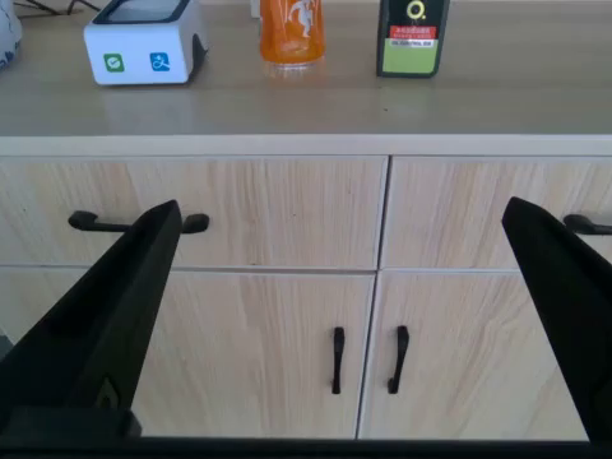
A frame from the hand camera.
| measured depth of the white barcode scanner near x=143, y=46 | 0.314 m. |
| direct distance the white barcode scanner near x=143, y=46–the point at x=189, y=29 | 0.039 m. |
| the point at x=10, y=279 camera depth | 0.348 m. |
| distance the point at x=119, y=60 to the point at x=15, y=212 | 0.134 m. |
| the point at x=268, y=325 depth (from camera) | 0.384 m. |
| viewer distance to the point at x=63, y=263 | 0.333 m. |
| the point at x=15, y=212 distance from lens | 0.297 m. |
